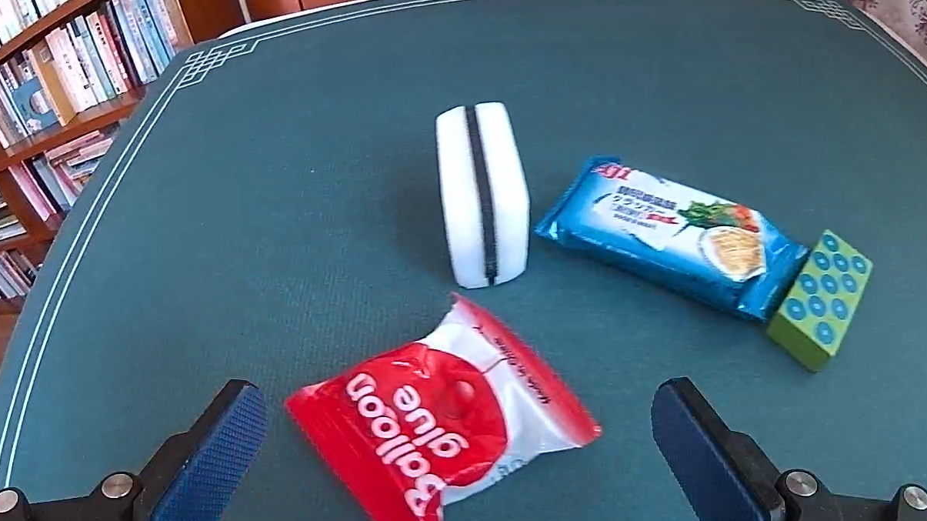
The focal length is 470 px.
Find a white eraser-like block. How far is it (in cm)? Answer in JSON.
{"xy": [486, 206], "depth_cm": 15.3}
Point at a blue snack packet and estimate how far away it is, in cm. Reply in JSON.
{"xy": [708, 248], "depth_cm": 15.7}
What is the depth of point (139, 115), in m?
0.331
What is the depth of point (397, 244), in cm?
20.4
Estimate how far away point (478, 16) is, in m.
0.350
